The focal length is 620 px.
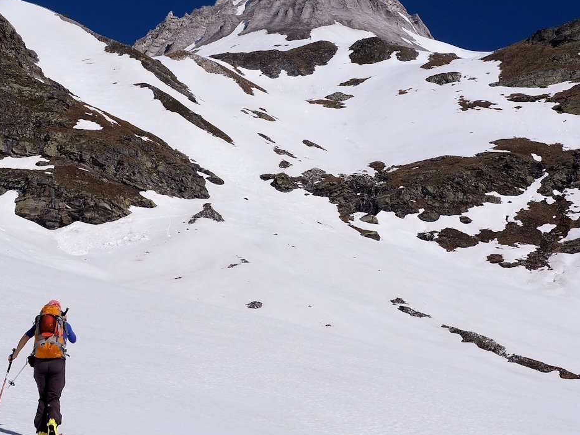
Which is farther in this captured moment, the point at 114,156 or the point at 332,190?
the point at 332,190

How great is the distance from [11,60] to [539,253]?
64.3 metres

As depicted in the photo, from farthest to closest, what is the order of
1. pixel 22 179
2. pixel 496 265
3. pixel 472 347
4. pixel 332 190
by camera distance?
pixel 332 190
pixel 496 265
pixel 22 179
pixel 472 347

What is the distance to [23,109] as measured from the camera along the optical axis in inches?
2569

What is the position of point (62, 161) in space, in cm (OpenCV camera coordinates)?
(-2312, -565, 6091)

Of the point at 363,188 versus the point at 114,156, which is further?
the point at 363,188

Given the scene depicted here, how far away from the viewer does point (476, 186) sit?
80108 millimetres

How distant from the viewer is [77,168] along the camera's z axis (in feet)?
197

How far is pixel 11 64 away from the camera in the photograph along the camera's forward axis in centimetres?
7211

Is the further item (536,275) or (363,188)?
(363,188)

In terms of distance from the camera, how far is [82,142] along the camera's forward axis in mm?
63902

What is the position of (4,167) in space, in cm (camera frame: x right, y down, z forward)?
(-2729, -471, 5670)

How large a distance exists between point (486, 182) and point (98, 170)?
48.3 meters

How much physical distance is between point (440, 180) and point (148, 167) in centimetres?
3673

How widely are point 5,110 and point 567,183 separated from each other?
221ft

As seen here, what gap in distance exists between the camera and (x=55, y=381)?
9970 mm

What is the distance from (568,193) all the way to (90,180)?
56370 mm

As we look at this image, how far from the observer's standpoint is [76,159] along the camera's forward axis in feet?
204

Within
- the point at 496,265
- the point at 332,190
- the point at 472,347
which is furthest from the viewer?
the point at 332,190

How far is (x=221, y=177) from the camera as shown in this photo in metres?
75.1

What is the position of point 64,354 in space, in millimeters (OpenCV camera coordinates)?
(-3847, 2344, 10385)

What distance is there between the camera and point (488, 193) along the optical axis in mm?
79526

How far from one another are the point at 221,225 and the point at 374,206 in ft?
84.1
